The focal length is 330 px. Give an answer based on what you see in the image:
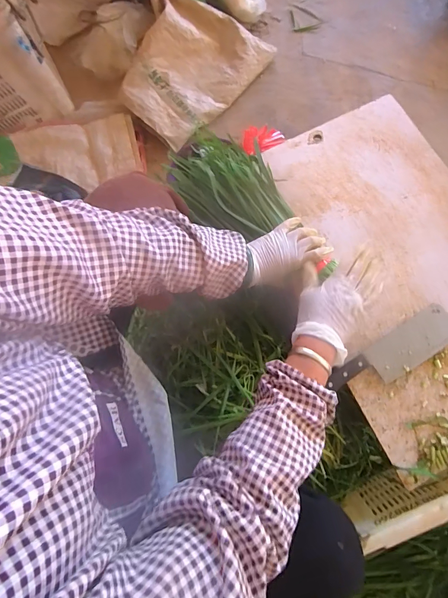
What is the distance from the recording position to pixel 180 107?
3.411 feet

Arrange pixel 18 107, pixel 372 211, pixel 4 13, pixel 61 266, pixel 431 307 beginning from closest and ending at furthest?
pixel 61 266 → pixel 431 307 → pixel 372 211 → pixel 4 13 → pixel 18 107

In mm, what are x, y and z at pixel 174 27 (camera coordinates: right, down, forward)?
(-141, -847, 1003)

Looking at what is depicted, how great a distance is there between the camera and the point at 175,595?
0.258 metres

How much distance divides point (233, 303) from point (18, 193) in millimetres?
454

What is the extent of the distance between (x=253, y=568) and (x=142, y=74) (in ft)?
3.968

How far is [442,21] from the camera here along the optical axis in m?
1.079

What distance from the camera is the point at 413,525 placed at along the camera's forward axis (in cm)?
48.6

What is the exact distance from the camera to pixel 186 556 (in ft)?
0.931

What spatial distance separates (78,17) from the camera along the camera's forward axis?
1.180 m

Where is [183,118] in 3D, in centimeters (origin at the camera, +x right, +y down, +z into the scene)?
(-11.4, -57.6, 104.1)

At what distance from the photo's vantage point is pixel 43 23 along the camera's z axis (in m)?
1.213

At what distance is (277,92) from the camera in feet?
3.626

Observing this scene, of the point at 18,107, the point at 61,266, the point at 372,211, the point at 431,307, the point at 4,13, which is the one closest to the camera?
the point at 61,266

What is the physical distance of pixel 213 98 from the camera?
3.448 ft

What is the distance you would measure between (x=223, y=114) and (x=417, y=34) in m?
0.800

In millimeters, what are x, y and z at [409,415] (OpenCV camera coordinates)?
(324, 196, 547)

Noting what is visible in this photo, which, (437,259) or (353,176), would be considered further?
(353,176)

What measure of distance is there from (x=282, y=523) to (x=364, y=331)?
365 mm

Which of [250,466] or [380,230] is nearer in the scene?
[250,466]

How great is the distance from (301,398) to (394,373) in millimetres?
263

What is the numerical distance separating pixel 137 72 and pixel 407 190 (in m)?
0.892

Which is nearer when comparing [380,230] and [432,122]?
[380,230]
